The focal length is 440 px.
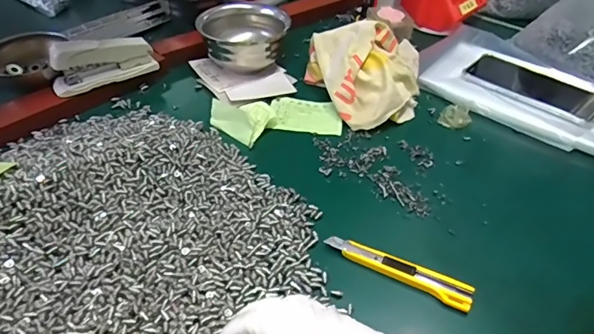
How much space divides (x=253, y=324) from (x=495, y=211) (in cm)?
28.8

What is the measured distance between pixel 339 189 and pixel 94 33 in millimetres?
486

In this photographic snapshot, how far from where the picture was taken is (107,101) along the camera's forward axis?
0.562 meters

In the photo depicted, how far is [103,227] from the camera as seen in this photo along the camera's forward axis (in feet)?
1.295

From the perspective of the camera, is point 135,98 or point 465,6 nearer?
point 135,98

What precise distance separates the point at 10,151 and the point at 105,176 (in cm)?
13.7

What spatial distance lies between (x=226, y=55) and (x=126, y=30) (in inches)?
9.16

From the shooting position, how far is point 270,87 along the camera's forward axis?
585 mm

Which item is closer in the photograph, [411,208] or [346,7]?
[411,208]

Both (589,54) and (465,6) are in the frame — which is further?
(465,6)

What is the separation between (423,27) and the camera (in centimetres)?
73.1

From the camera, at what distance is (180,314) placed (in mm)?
345

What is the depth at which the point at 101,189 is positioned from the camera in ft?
1.365

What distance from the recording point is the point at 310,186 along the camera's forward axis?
463 millimetres

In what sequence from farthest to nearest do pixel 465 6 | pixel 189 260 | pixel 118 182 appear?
pixel 465 6
pixel 118 182
pixel 189 260

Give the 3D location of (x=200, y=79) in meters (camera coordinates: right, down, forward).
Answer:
(-0.132, -0.120, 0.604)

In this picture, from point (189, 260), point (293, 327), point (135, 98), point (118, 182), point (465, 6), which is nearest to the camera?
point (293, 327)

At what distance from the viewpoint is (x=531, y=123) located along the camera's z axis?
532 mm

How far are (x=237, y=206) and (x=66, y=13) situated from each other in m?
0.569

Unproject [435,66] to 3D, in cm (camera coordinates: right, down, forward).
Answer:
(21.4, -15.4, 67.8)

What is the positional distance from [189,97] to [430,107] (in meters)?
0.318

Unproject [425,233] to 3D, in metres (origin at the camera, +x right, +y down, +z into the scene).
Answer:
(0.123, 0.064, 0.422)

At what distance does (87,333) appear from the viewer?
12.89 inches
